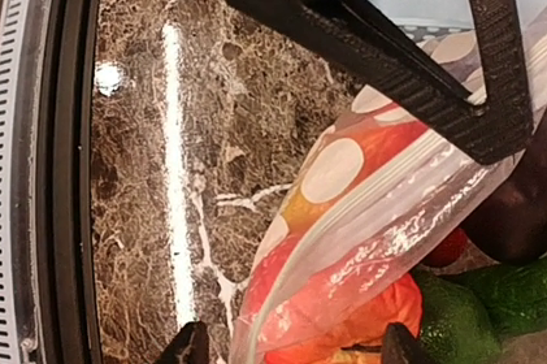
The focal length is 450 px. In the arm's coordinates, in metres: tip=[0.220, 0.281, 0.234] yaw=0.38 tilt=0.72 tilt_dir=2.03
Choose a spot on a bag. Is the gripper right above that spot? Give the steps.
Bag: pixel (381, 189)
Where the gripper would land: (304, 315)
Offset right in the picture ≈ 0.023 m
Offset up in the picture ≈ 0.038 m
Picture right, in the arm's axes = (cos(yaw), sin(yaw)) = (cos(0.38), sin(0.38)) = (0.929, 0.371)
Picture up, in the arm's axes = (-sin(yaw), cos(yaw)) = (-0.371, 0.929)
Move = offset right × picture right + offset up × picture up = 0.023 × (0.929, 0.371) + 0.038 × (-0.371, 0.929) = (0.007, 0.044) m
New position = tip + move = (0.220, 0.281) + (0.007, 0.044) = (0.227, 0.325) m
Distance to move = √(0.007² + 0.044²) = 0.045 m
Lined up (within 0.02 m)? 0.045 ≥ 0.02, so no
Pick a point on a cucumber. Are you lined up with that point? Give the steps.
Cucumber: pixel (532, 298)
Where the gripper would land: (304, 315)
Offset right in the picture ≈ 0.114 m
Offset up in the picture ≈ -0.012 m, after correcting for the viewing angle (in raw pixels, the point is above the landing spot)
Picture right, in the arm's axes = (cos(yaw), sin(yaw)) = (cos(0.38), sin(0.38)) = (0.929, 0.371)
Picture up, in the arm's axes = (-sin(yaw), cos(yaw)) = (-0.371, 0.929)
Move = offset right × picture right + offset up × picture up = 0.114 × (0.929, 0.371) + (-0.012) × (-0.371, 0.929) = (0.110, 0.031) m
New position = tip + move = (0.220, 0.281) + (0.110, 0.031) = (0.330, 0.312) m
Distance to move = √(0.110² + 0.031²) = 0.114 m
Lined up (within 0.02 m)? 0.114 ≥ 0.02, so no
